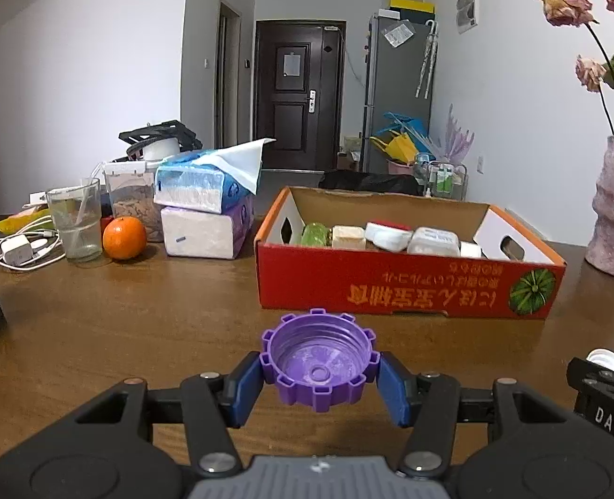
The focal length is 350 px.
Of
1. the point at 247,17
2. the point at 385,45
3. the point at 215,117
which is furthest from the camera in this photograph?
the point at 247,17

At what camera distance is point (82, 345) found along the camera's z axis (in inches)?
10.81

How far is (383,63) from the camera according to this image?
2629 mm

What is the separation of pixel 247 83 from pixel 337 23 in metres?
1.435

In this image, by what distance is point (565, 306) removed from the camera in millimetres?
359

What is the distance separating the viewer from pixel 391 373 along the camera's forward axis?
121mm

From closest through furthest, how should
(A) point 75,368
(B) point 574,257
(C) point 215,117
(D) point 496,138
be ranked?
(A) point 75,368, (B) point 574,257, (D) point 496,138, (C) point 215,117

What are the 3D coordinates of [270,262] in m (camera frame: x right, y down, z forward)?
(-0.034, 0.012, 0.325)

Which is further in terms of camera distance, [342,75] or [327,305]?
[342,75]

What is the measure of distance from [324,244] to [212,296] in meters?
0.157

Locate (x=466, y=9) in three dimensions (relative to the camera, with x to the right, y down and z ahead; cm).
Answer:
(99.0, -157.3, 170.4)

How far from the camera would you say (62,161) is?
2.611 metres

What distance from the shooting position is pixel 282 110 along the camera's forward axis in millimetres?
4471

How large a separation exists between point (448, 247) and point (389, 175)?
1233 millimetres

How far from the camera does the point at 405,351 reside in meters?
0.291

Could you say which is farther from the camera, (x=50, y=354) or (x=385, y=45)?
(x=385, y=45)

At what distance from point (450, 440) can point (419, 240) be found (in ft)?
1.227

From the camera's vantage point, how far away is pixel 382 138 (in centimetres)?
270.9

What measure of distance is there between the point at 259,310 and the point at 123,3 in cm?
308.5

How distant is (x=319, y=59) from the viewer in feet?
13.689

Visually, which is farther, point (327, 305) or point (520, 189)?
point (520, 189)

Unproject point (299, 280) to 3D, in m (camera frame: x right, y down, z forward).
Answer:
(-0.007, 0.029, 0.331)

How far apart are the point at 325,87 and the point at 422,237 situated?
444.4 centimetres
